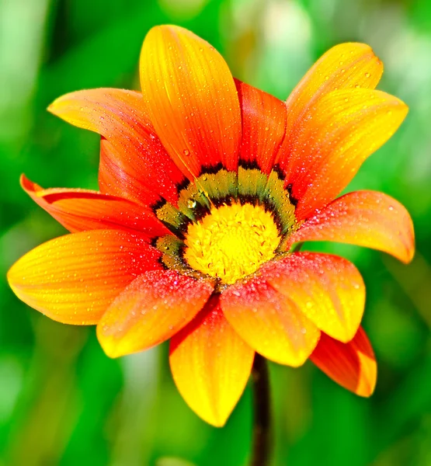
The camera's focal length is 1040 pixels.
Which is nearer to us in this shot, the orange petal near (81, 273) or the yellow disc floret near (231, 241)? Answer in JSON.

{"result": "orange petal"}

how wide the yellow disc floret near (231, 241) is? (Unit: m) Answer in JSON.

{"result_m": 0.019}

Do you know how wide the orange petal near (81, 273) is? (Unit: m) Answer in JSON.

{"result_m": 0.015}

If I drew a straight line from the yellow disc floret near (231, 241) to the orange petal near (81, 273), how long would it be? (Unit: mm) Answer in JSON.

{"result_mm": 39}

